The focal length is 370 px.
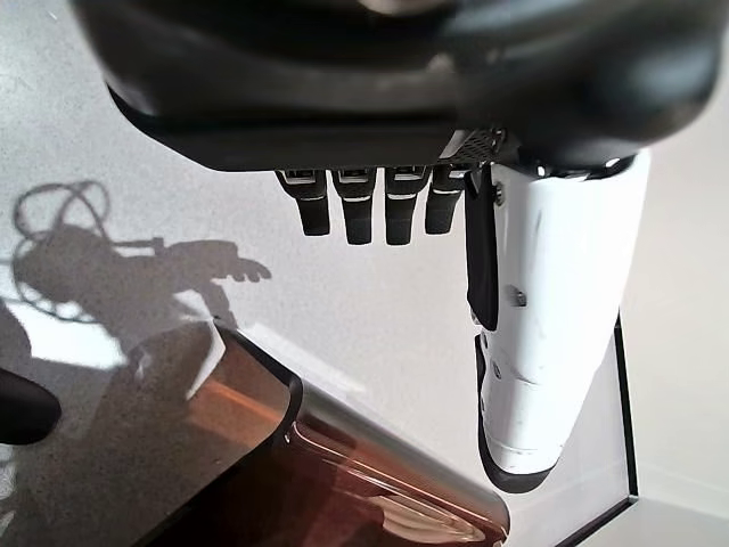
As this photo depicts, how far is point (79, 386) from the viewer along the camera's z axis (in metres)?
0.43

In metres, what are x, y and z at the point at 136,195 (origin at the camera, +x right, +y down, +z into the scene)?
(-0.321, -0.092, 0.495)

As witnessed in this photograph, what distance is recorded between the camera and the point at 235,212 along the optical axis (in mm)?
569

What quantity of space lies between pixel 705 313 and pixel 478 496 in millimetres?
1086

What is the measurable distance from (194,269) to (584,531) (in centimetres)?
124.3

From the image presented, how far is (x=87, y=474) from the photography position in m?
0.42

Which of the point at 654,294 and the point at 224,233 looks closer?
the point at 224,233

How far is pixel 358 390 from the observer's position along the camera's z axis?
66.1 centimetres

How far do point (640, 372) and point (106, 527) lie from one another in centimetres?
134.7

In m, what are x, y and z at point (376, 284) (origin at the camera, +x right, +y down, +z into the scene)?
(0.002, 0.038, 0.718)

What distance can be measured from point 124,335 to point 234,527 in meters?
0.31

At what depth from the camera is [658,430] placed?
113.7 centimetres

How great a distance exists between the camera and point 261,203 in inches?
23.53

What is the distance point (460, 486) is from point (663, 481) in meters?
1.29

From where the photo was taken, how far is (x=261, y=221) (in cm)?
59.4

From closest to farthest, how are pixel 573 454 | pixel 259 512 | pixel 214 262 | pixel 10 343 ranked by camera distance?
pixel 259 512
pixel 10 343
pixel 214 262
pixel 573 454

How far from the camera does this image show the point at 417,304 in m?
0.77

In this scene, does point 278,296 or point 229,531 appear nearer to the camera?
point 229,531

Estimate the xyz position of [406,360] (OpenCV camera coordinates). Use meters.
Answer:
(0.062, 0.192, 0.735)

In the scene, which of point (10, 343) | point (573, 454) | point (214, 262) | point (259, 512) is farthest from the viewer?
point (573, 454)

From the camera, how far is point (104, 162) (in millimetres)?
481

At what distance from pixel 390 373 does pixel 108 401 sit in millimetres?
442
